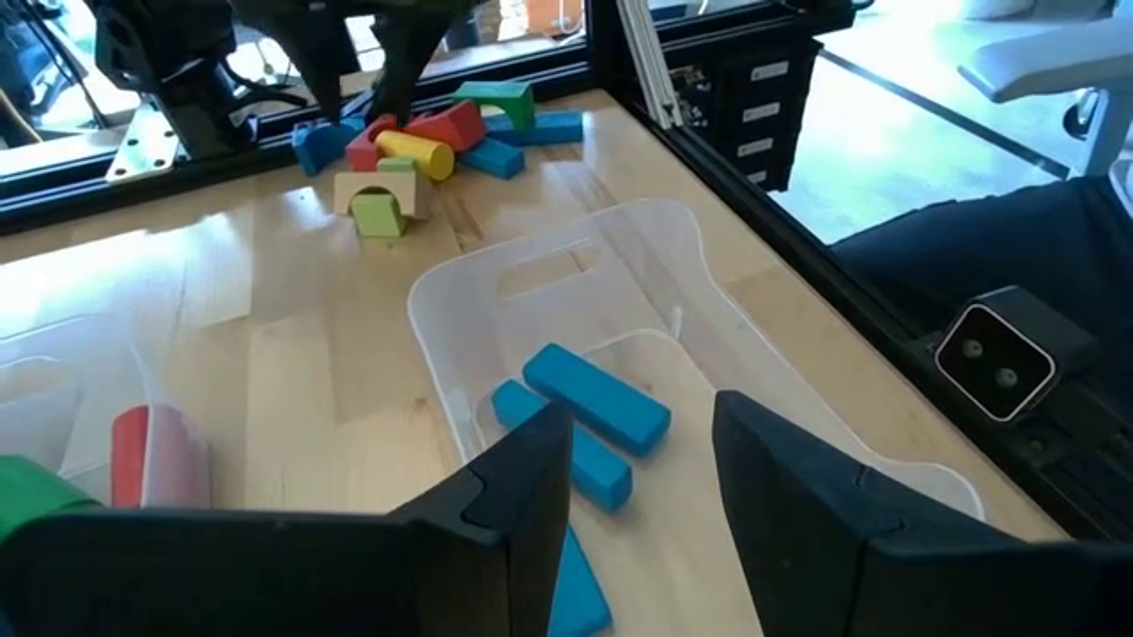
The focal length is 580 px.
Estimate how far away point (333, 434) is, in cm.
29.8
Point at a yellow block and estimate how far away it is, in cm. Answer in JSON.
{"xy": [434, 158], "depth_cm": 43.9}
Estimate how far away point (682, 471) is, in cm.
26.7
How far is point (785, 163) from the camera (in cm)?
69.0
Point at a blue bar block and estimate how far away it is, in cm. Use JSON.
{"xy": [556, 130], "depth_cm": 47.9}
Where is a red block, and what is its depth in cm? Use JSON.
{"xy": [454, 126], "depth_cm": 44.7}
